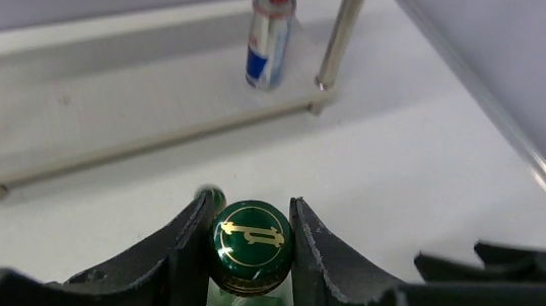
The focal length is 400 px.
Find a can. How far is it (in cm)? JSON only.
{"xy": [274, 3], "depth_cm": 46.7}
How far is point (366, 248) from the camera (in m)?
0.529
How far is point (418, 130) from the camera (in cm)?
65.2
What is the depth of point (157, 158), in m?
0.559
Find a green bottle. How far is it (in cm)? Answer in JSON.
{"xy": [265, 254], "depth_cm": 9.0}
